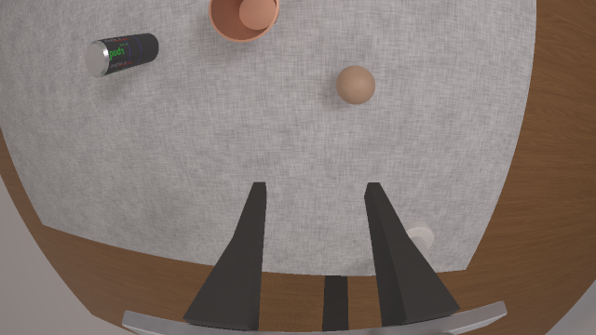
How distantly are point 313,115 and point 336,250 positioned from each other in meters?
0.30

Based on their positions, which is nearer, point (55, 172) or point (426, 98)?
point (426, 98)

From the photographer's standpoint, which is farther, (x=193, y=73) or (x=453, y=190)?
(x=453, y=190)

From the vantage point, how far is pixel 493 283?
1.91 meters

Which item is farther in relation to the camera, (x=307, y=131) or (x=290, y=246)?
(x=290, y=246)

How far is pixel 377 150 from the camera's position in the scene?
1.415 feet

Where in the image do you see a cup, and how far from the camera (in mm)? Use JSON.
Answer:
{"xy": [243, 18], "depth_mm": 346}

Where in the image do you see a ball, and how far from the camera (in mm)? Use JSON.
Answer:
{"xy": [355, 85], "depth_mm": 331}

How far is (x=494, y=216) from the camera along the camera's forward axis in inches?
60.65

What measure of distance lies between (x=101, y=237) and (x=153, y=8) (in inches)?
27.43

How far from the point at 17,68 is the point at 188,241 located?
0.73 meters

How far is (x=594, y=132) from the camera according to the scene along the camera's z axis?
109.4 cm

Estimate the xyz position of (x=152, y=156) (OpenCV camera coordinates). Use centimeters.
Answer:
(-29.9, -2.2, 48.7)

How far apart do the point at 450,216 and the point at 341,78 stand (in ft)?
1.21

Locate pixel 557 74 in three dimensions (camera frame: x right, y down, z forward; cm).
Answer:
(161.3, -57.6, 100.7)

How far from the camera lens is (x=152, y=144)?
1.554 feet

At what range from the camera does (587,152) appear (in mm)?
1178

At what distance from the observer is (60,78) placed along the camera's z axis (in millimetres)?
416

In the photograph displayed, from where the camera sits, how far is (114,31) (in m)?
0.36

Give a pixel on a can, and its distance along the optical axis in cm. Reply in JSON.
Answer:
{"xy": [120, 53], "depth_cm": 28.6}
